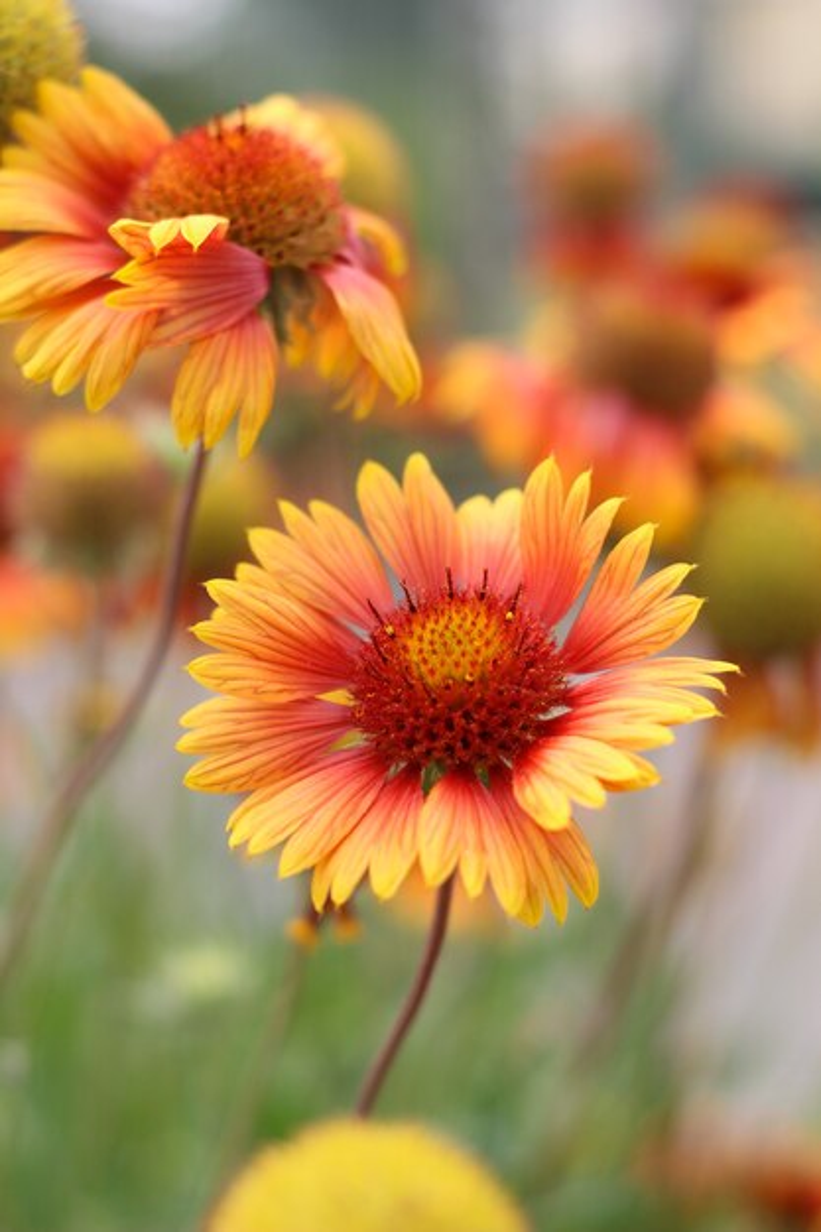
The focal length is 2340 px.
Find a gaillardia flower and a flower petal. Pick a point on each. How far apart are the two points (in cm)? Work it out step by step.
Gaillardia flower: at (442, 687), depth ~ 30.0 cm
Flower petal: at (560, 540), depth ~ 28.9 cm
Offset in the image plane ~ 2.4 cm
Depth offset = 30.0 - 28.9 = 1.1 cm
Straight-line distance = sqrt(offset in the image plane**2 + depth offset**2) = sqrt(2.4**2 + 1.1**2) = 2.6 cm
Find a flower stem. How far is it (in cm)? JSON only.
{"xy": [408, 1004], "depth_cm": 28.2}
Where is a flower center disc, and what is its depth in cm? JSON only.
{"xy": [247, 191], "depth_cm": 31.3}
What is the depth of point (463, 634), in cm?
30.1
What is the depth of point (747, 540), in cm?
44.3
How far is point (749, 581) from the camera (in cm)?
43.6
